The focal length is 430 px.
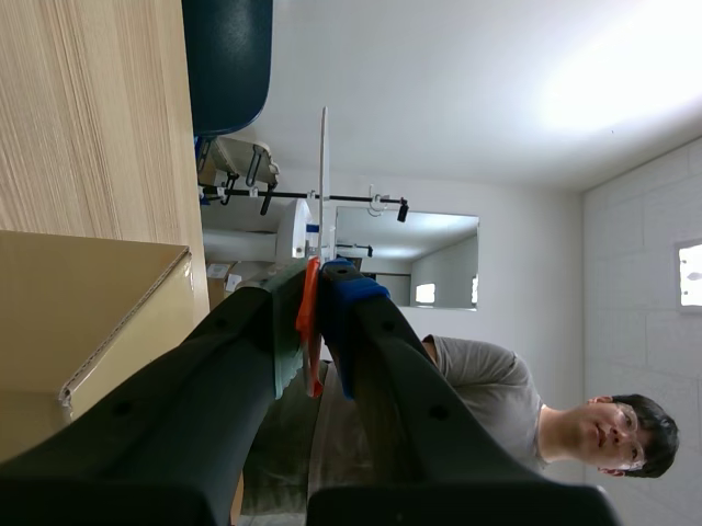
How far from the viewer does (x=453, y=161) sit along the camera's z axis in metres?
2.290

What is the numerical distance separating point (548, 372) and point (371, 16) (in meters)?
2.121

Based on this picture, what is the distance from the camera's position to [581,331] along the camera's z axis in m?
2.502

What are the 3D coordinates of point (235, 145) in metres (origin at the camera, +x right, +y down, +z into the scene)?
(-0.584, -0.551, 2.043)

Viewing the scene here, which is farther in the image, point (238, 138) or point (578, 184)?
point (578, 184)

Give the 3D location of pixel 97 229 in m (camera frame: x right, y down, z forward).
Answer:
(-0.192, -0.023, 0.314)

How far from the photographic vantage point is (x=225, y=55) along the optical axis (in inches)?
20.01

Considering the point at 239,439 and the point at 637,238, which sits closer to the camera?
the point at 239,439

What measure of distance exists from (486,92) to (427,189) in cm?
96.8

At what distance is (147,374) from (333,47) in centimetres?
156.7

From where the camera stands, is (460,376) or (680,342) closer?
(460,376)

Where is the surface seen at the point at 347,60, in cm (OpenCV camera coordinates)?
(-3.7, -70.8, 151.2)

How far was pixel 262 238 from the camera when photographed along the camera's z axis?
2400mm

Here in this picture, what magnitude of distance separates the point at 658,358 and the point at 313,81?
197.1 cm

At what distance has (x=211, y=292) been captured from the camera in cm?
209.0

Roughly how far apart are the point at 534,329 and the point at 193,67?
244.2 cm

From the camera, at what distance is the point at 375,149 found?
2217mm

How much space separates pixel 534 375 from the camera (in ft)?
8.149

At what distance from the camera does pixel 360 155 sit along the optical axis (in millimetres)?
2293

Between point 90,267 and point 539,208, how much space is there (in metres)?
2.699

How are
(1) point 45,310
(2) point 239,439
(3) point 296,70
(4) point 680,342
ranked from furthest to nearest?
(4) point 680,342 > (3) point 296,70 > (1) point 45,310 > (2) point 239,439

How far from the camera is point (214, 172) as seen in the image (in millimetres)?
2261

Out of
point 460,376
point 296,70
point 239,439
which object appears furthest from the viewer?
point 296,70
